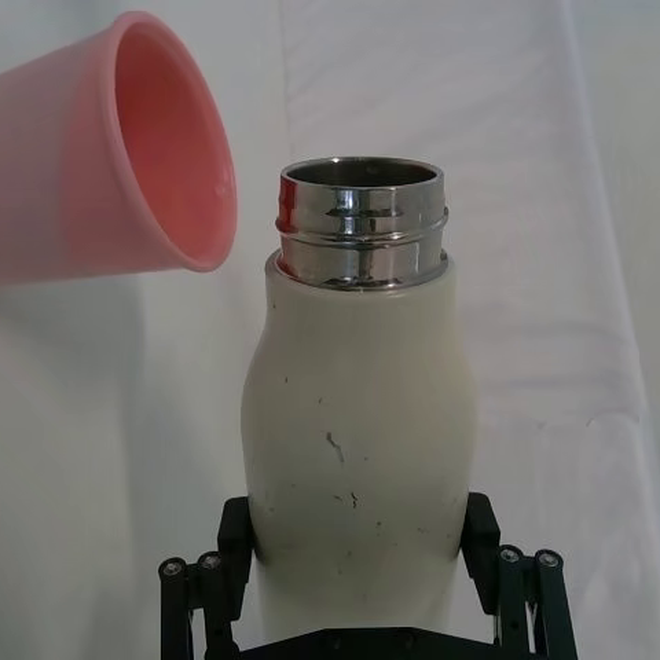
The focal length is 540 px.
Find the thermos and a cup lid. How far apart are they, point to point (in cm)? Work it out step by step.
Thermos: pixel (356, 440), depth: about 12.5 cm
Cup lid: pixel (72, 172), depth: about 12.2 cm
Offset across the image: about 8.9 cm
Depth offset = 12.5 - 12.2 = 0.3 cm
Distance = sqrt(offset across the image^2 + depth offset^2) = sqrt(8.9^2 + 0.3^2) = 8.9 cm
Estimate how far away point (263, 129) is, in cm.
50.0
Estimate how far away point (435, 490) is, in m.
0.136
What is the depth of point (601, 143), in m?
0.593
